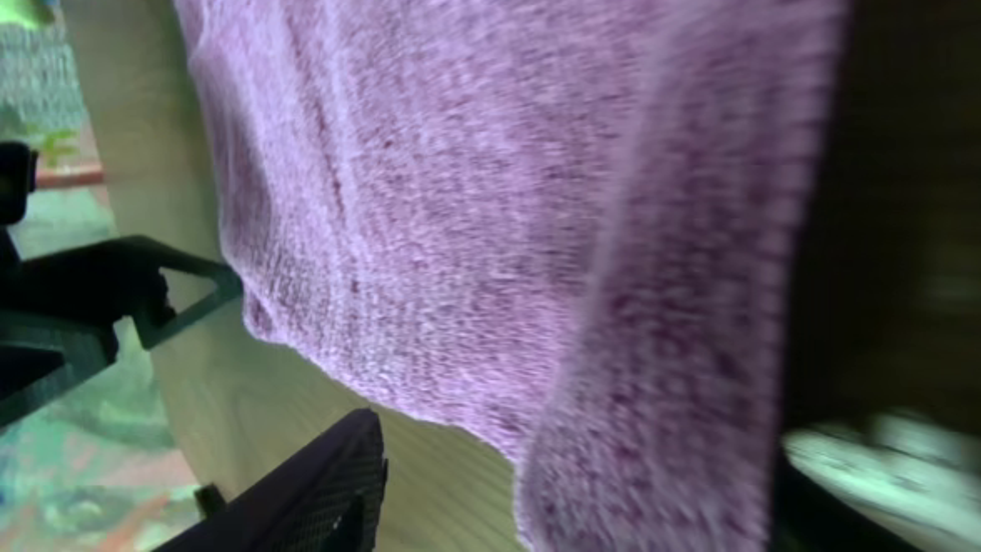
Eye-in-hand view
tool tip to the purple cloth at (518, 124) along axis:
3.9 cm
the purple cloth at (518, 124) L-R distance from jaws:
Left: 0.2 cm
